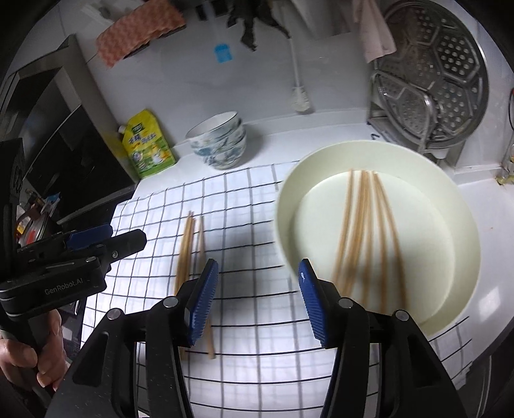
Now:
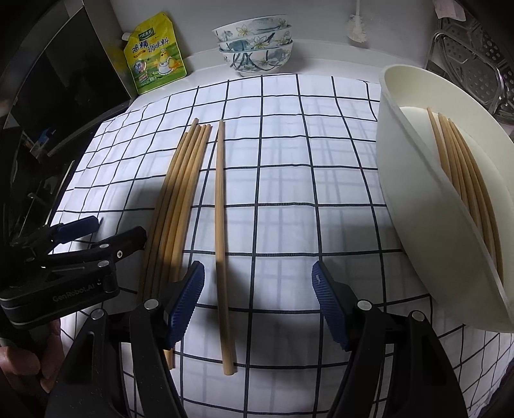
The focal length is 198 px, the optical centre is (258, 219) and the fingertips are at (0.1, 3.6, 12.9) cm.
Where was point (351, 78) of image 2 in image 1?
[288, 161]
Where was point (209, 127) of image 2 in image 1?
[194, 220]
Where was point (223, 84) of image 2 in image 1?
[200, 182]
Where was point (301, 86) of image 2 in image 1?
[250, 178]
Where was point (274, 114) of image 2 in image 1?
[233, 207]
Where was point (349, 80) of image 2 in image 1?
[285, 165]
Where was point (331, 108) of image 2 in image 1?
[271, 194]
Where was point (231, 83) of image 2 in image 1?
[205, 181]
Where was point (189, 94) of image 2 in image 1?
[178, 190]
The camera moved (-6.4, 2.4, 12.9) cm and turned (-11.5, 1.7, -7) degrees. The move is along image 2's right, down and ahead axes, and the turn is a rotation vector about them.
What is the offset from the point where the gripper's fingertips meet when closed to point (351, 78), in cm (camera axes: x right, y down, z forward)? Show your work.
Same point in image 1: (288, 161)
Lens distortion: too large to triangulate
Estimated depth ≈ 19.0 cm
Right of the camera ≈ 12.3 cm
Down from the camera ≈ -18.5 cm
From the fingertips = (right, down, depth) - fingertips = (12.3, -18.5, 19.0) - (0.1, 3.6, 12.9) = (12.2, -22.1, 6.1) cm
Would the fingertips close on that exact spot? no
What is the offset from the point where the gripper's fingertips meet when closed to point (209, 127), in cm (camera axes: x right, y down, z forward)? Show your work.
Same point in image 1: (194, 220)
Lens distortion: too large to triangulate
Estimated depth ≈ 20.1 cm
Right of the camera ≈ -5.4 cm
Down from the camera ≈ -10.4 cm
From the fingertips = (right, down, depth) - fingertips = (-5.4, -10.4, 20.1) - (0.1, 3.6, 12.9) = (-5.5, -14.0, 7.2) cm
Would the fingertips close on that exact spot? no
